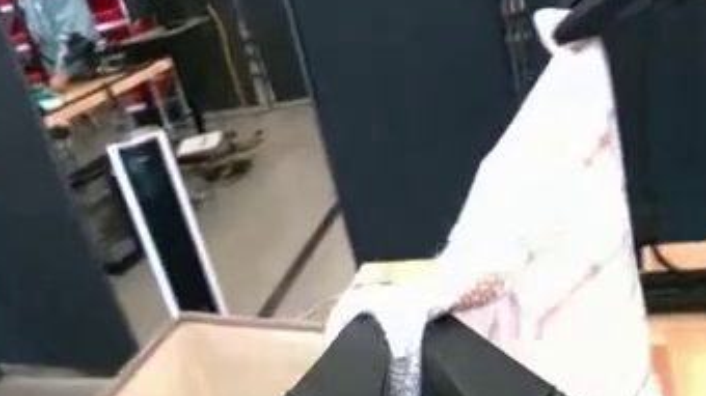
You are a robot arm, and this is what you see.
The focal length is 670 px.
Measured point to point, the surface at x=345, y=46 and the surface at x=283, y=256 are 1.59 m apart.
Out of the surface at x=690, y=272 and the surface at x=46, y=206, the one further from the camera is the surface at x=46, y=206.
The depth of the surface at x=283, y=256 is 2.98 m.
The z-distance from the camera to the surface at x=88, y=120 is 3.22 m.
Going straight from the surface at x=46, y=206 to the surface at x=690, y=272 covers 2.03 m.
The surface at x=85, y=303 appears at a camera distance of 2.38 m.
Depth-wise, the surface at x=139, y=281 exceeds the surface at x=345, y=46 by 1.55 m.
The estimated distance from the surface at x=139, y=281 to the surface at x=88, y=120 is 0.82 m.
